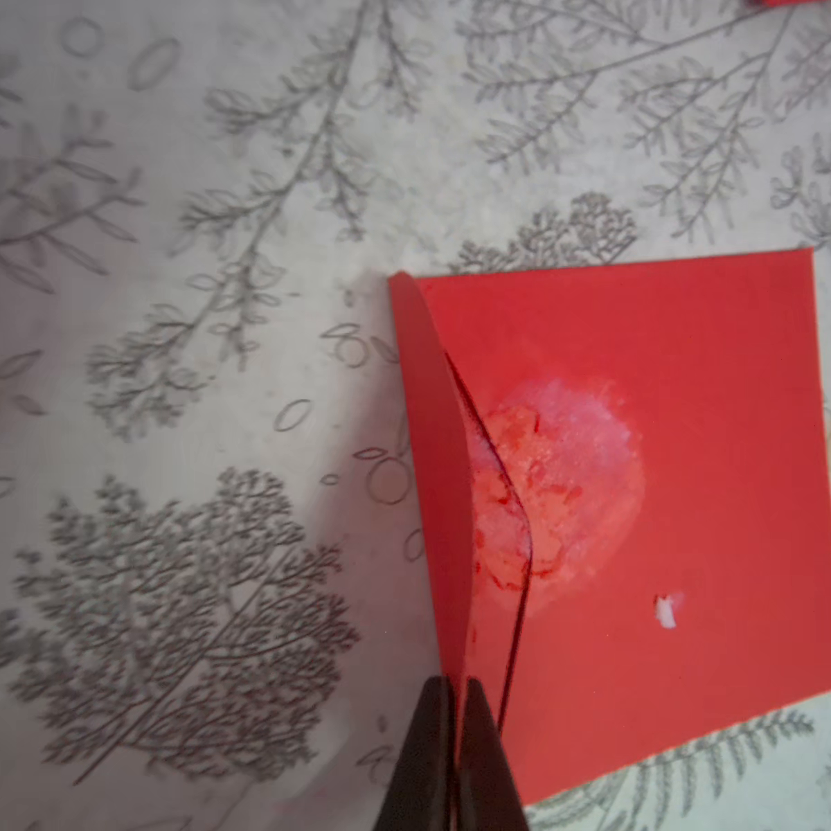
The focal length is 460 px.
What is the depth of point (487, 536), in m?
0.099
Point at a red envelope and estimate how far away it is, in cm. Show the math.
Location: (618, 402)
Edges: (600, 267), (647, 756)
Size in the image = √((647 − 600)² + (756 − 267)²) = 491 px
Actual size ≈ 10.9 cm
Distance = focal length × actual size ÷ size in the image = 460 × 10.9 ÷ 491 = 10.2 cm
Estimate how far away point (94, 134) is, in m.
0.080
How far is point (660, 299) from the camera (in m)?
0.108
